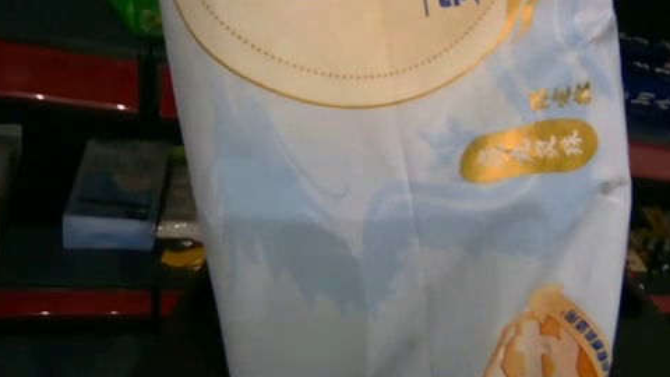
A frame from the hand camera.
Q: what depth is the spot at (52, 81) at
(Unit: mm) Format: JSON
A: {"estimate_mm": 336}
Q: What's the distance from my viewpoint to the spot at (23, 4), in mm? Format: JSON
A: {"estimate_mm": 343}
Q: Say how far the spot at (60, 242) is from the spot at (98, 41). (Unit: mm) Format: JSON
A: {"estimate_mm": 417}
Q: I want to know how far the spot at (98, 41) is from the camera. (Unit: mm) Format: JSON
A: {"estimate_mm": 340}
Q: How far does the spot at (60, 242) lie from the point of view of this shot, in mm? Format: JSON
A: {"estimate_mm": 653}
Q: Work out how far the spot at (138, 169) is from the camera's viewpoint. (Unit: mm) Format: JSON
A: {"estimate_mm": 707}
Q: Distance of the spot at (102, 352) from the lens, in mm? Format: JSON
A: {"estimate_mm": 919}
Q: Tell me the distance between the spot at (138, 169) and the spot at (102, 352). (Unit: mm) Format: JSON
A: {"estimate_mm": 439}
